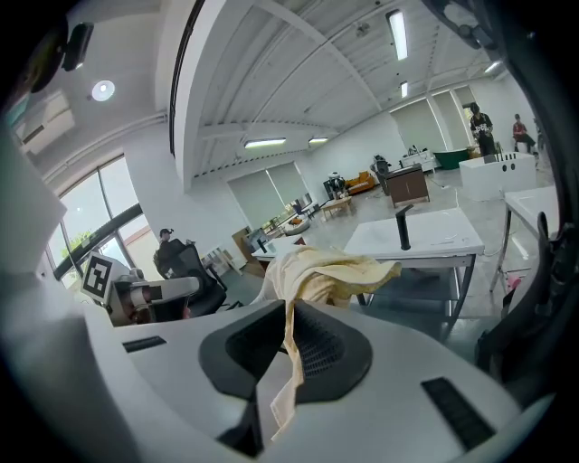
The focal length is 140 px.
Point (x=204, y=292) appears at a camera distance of 53in.
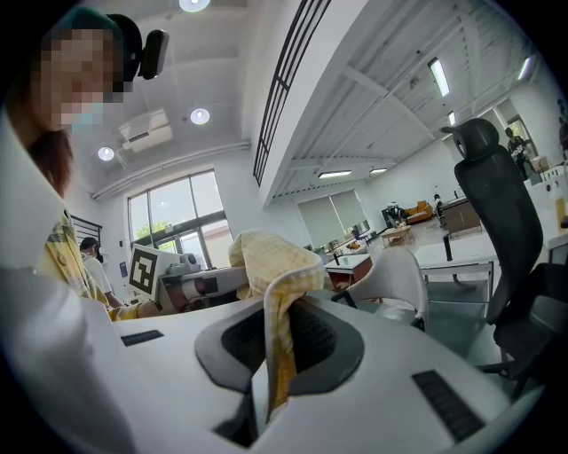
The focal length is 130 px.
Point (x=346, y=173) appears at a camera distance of 136in.
